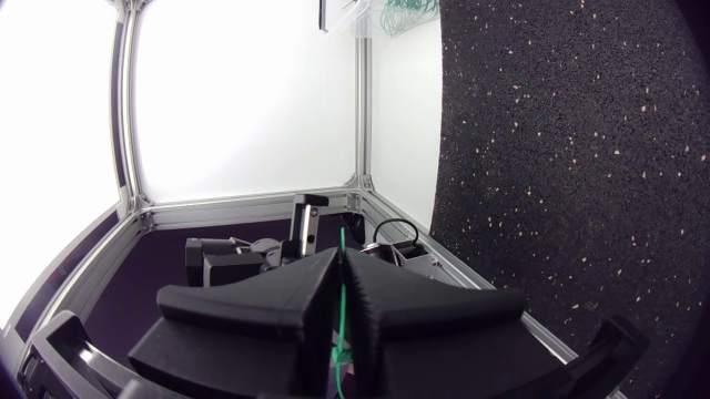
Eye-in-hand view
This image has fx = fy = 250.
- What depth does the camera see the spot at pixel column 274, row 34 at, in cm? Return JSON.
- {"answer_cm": 62.6}
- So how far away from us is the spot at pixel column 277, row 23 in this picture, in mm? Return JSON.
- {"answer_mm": 617}
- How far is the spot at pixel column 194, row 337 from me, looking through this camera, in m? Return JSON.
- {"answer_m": 0.034}
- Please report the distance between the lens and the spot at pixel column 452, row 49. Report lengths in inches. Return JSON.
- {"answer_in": 14.1}
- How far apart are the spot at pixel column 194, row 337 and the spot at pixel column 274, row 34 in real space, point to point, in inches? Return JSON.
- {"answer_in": 30.7}
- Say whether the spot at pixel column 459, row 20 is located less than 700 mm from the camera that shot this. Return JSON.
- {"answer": true}
